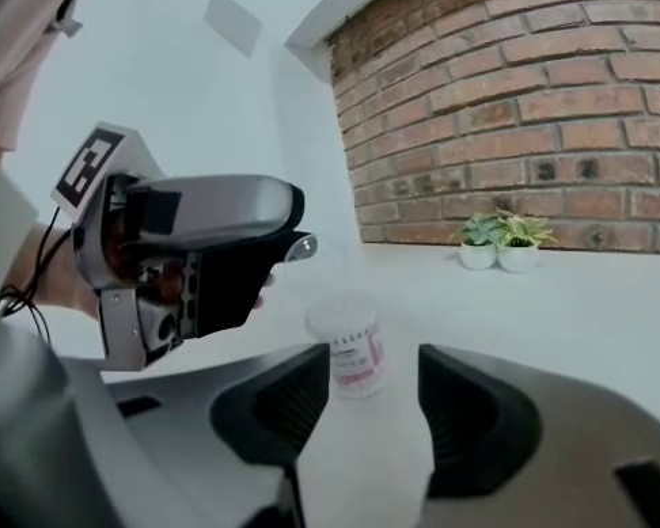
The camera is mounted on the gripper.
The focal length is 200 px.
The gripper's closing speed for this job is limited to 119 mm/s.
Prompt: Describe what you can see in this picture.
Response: A clear labelled container stands on a white surface between dark gripper jaws, with another hand-held gripper on the left and two small potted plants by a brick wall.

Prompt: nearer the camera? pixel (231, 147) or the container near (352, 341)
Response: The closer one is the container near (352, 341).

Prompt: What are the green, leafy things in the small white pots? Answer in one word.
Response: Plants

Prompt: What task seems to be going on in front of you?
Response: Two grippers are being used to handle a clear container with a pink and white label.

Prompt: Give me the difference in range between pixel (492, 109) and pixel (564, 273), the first being farther.
Response: About 2.4 inches.

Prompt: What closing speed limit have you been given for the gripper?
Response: The gripper's closing speed is limited to 119 mm/s.

